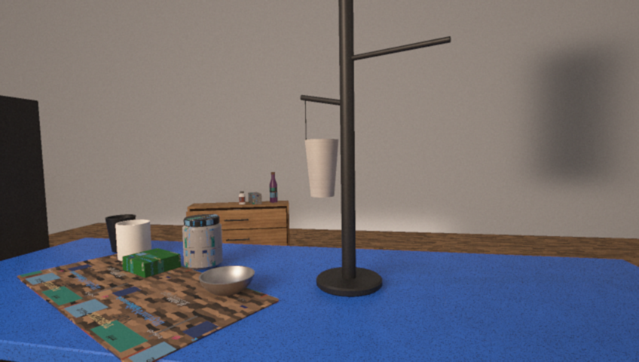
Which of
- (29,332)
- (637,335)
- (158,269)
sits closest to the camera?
(637,335)

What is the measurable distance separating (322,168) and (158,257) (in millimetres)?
382

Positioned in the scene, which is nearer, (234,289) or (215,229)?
(234,289)

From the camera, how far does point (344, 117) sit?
0.598 metres

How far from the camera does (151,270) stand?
0.686 meters

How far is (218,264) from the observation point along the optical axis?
29.02 inches

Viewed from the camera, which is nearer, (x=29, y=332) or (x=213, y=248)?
(x=29, y=332)

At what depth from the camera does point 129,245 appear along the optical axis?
2.586 ft

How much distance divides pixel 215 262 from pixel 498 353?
1.751 ft

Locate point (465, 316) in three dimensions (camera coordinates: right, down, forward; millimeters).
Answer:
(209, 194, 502)

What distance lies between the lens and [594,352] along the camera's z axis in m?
0.408

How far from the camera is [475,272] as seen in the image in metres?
0.682

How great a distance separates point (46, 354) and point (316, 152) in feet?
1.582

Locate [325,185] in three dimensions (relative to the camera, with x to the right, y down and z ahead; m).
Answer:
(0.011, 0.009, 0.659)

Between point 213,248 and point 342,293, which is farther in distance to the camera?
point 213,248

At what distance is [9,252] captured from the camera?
3.183 feet

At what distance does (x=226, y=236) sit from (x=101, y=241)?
1.526 metres

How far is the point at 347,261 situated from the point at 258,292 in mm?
161

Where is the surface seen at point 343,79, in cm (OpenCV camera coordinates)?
(4.1, -17.2, 59.4)

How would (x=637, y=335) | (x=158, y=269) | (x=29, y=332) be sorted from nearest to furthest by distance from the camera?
(x=637, y=335), (x=29, y=332), (x=158, y=269)

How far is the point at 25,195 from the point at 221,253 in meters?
0.702

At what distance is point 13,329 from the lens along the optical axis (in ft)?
1.601

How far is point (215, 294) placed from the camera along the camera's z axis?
57.6 cm
